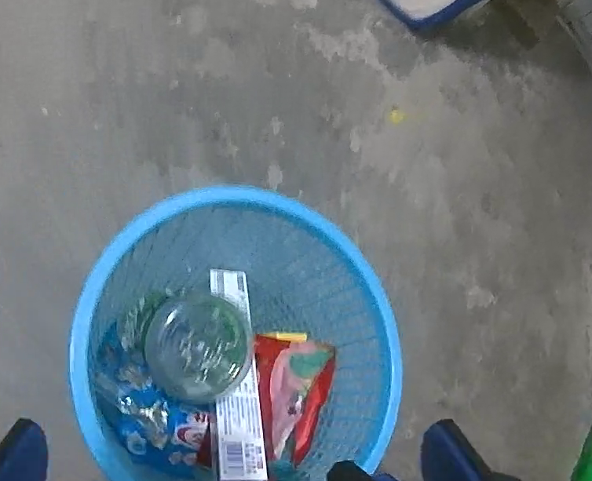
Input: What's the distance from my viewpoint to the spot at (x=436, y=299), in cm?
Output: The spot at (x=436, y=299) sits about 72.7 centimeters away.
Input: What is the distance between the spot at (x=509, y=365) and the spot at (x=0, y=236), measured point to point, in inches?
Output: Close to 32.0 inches.
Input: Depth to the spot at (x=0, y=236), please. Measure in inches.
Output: 16.9 inches from the camera.
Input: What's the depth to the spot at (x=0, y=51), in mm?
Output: The spot at (x=0, y=51) sits about 485 millimeters away.
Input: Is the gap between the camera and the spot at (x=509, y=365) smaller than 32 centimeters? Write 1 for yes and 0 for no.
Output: 0
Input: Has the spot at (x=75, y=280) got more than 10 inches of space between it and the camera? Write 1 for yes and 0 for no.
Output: 1
